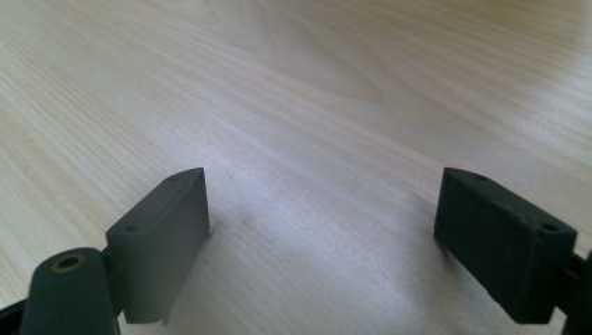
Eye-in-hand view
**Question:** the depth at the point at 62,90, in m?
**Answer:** around 0.135 m

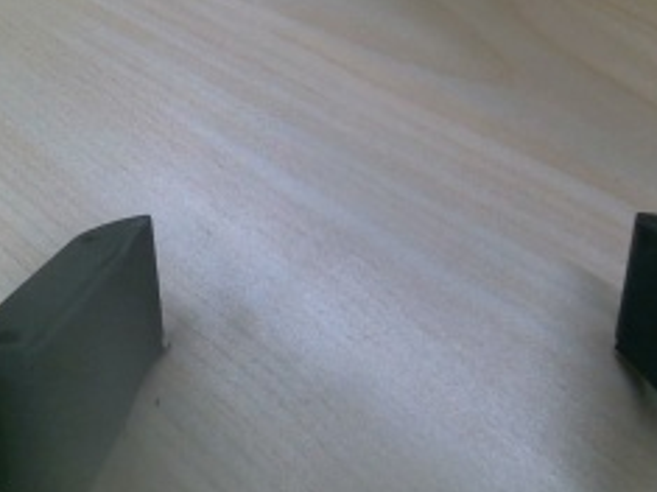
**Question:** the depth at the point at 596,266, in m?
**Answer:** around 0.109 m

